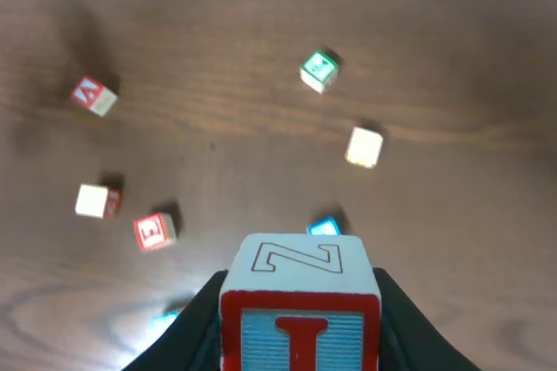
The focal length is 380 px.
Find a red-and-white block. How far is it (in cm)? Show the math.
Pixel: (300, 290)
Opposite edges: (220, 302), (380, 302)
Span in the image = 380 - 220 = 160 px
True span ≈ 2.9 cm
Distance from the camera = focal length × true span / span in the image = 380 × 2.9 / 160 = 6.9 cm
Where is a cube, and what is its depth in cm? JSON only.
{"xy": [93, 95], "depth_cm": 42.8}
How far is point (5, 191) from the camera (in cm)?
44.1
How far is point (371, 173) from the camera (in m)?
0.43
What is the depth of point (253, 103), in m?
0.45
